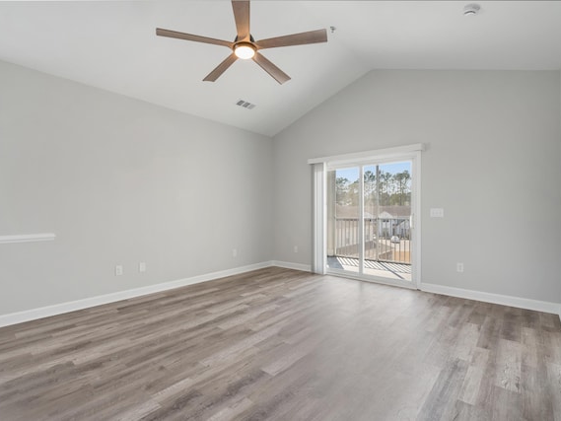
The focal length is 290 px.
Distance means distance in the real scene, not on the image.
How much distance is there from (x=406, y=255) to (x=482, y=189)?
150cm

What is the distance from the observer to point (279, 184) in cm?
639

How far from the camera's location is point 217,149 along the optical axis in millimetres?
5352

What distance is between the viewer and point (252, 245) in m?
6.05

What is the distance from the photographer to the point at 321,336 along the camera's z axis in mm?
2902

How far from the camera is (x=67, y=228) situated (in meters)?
3.56

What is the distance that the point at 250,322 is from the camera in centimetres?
323

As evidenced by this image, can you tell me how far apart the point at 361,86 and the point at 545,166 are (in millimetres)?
2889

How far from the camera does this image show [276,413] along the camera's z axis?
1812mm

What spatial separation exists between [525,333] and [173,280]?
14.8 feet

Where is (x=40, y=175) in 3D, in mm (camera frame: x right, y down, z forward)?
(-2815, -406, 3355)

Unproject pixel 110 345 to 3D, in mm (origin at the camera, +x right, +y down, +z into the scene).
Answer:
(-1602, 1272, 2709)

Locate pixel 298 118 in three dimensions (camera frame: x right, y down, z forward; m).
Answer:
(0.36, -1.90, 6.02)

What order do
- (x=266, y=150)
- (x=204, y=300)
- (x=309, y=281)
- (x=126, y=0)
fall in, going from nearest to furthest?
(x=126, y=0)
(x=204, y=300)
(x=309, y=281)
(x=266, y=150)

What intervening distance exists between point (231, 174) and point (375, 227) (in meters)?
2.85

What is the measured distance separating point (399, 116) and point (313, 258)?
2978 mm

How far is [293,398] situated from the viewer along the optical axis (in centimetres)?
196

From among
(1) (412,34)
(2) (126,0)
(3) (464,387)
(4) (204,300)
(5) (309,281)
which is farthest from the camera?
(5) (309,281)

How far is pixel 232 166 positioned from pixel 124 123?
2047 millimetres

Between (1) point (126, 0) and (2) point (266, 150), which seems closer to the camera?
(1) point (126, 0)

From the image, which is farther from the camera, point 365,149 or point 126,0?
point 365,149

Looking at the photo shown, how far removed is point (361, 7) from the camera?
313cm

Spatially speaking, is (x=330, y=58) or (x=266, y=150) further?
(x=266, y=150)
